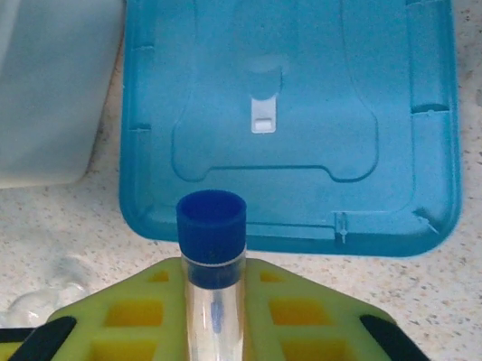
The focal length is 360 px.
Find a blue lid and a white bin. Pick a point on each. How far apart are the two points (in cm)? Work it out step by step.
Blue lid: pixel (291, 76), depth ≈ 26.5 cm
White bin: pixel (5, 139), depth ≈ 23.8 cm
Difference across the image ≈ 20.5 cm
Depth difference = 26.5 − 23.8 = 2.7 cm
Straight-line distance = √(difference across the image² + depth difference²) = √(20.5² + 2.7²) = 20.7 cm
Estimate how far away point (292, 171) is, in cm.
25.6
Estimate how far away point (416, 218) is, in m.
0.224
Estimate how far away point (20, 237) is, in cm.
35.9
